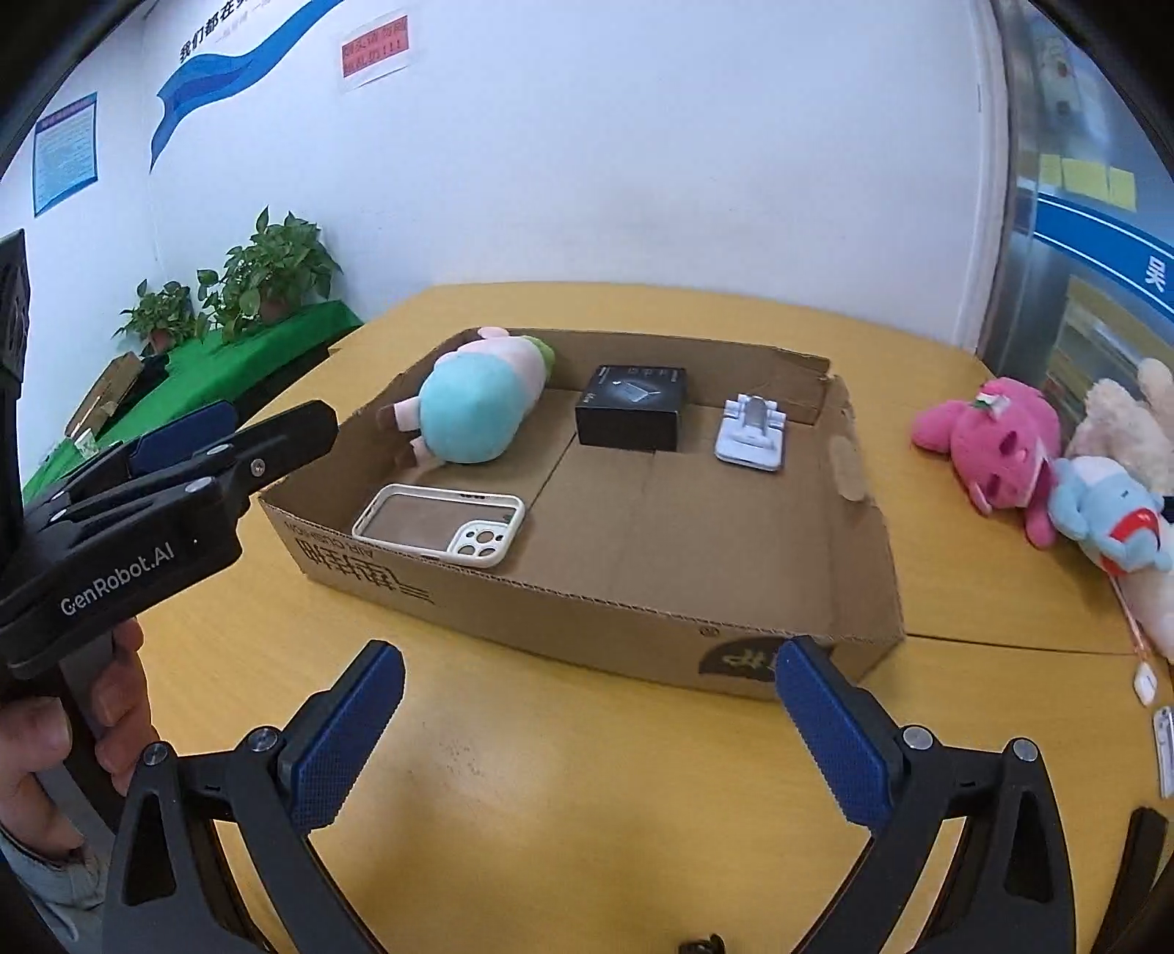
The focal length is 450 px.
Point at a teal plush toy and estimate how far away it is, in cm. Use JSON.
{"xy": [469, 410], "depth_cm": 37.1}
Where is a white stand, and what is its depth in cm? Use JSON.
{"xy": [751, 434], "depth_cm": 41.3}
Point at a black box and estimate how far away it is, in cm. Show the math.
Pixel: (630, 408)
Edges: (578, 401), (680, 411)
Size in pixels = sqrt((680 - 578)**2 + (411 - 401)**2) = 102 px
Real size ~ 10.0 cm
Depth = focal length * real size / size in pixels = 450 * 10.0 / 102 = 44.1 cm
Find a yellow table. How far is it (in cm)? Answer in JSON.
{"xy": [513, 770], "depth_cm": 23.3}
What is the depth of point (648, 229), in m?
0.826
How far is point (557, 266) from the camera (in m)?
0.944
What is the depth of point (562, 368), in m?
0.523
